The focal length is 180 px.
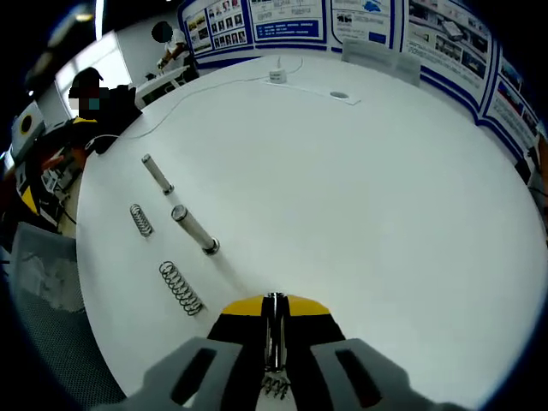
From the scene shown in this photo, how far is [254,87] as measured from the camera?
378mm

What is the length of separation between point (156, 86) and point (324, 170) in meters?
2.19

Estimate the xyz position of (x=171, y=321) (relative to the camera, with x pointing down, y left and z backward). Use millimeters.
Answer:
(94, 91, -114)

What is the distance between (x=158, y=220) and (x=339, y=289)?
7.70 inches

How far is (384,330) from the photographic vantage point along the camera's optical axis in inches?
3.88

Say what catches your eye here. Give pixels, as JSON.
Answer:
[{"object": "held pin", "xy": [274, 338]}]

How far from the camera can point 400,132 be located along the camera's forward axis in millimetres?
236

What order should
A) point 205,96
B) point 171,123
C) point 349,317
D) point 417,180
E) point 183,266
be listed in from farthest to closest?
point 205,96 → point 171,123 → point 417,180 → point 183,266 → point 349,317

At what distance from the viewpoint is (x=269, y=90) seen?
0.35 meters

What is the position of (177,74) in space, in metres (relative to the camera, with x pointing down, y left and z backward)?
(-1.552, 1.125, -1.361)

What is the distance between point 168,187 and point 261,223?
13.0cm

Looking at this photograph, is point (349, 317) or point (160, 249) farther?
point (160, 249)

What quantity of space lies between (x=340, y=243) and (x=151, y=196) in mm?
230

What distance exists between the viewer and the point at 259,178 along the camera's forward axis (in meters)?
0.19

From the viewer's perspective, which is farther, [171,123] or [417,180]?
[171,123]

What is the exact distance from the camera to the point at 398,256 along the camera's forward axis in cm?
13.1

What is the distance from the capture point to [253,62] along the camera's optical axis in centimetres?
64.3

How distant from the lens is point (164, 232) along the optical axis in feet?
0.54
